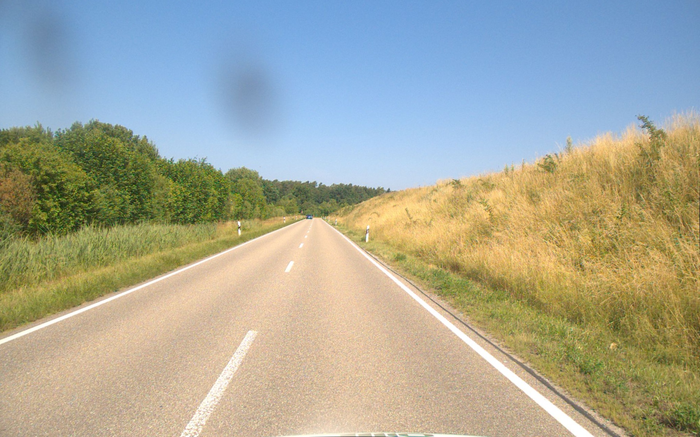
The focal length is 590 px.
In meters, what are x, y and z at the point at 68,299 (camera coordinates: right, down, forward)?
(-4.64, 1.31, 9.51)

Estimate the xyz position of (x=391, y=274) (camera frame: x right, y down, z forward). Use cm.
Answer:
(96, 152, 1578)

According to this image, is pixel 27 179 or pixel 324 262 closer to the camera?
pixel 324 262

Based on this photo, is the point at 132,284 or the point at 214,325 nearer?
the point at 214,325

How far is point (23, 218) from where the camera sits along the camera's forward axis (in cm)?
2480

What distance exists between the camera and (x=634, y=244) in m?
10.1

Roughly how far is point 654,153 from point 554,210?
3.10 metres

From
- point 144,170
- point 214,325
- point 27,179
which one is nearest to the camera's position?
point 214,325

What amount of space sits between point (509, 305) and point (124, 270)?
9.52 meters

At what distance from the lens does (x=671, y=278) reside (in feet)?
26.9

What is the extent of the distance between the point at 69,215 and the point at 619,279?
26.2 m

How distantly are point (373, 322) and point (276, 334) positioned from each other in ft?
5.31

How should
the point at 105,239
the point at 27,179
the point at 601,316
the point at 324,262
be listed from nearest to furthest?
the point at 601,316 → the point at 105,239 → the point at 324,262 → the point at 27,179

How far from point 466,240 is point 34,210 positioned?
17678mm

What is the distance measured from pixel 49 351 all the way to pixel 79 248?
984 cm

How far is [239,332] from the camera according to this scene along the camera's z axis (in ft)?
25.3

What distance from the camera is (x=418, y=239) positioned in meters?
24.6

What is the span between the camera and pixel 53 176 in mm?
26122

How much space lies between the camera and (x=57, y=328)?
7.82 metres

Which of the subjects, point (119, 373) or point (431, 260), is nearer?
point (119, 373)

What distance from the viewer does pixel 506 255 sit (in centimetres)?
1325

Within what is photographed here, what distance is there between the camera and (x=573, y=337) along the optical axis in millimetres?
7438

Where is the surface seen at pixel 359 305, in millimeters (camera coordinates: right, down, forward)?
(66, 1498, 10193)
